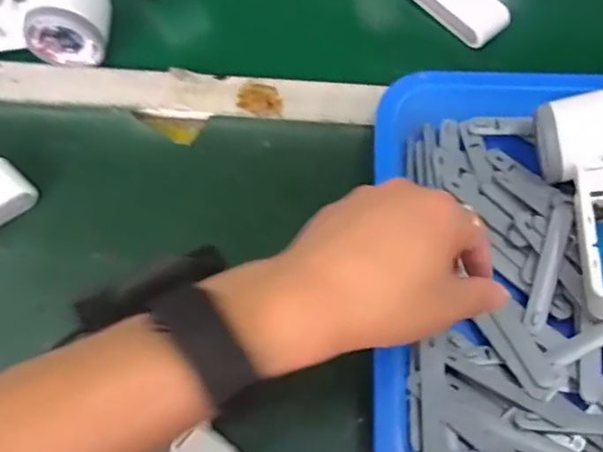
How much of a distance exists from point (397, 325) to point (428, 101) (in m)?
0.263

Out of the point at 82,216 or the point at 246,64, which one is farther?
the point at 246,64

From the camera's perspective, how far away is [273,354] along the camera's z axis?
0.221 metres

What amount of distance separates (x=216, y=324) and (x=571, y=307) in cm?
27.5

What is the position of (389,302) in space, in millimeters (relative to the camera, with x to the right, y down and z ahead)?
(39, 34, 248)

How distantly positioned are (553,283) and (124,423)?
29.4 cm

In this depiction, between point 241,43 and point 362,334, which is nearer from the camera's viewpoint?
point 362,334

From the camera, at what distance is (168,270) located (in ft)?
0.873

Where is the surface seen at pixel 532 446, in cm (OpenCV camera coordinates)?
(14.5, 13.8, 33.5)

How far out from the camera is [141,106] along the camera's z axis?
1.693 feet

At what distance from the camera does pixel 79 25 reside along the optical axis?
52.0 centimetres

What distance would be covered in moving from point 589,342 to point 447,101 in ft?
0.714

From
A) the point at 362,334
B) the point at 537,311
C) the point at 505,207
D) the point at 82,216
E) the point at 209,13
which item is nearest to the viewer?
the point at 362,334

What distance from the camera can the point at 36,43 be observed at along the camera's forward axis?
20.78 inches

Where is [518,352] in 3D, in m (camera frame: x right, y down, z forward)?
(0.145, 0.084, 0.365)

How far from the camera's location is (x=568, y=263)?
1.290 feet

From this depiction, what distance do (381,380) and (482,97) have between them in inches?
9.72

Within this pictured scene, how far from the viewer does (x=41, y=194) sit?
1.579ft

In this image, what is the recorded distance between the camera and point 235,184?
493mm

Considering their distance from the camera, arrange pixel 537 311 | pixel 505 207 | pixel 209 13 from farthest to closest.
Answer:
pixel 209 13 → pixel 505 207 → pixel 537 311

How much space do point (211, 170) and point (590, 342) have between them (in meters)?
0.317

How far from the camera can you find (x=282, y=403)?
383mm
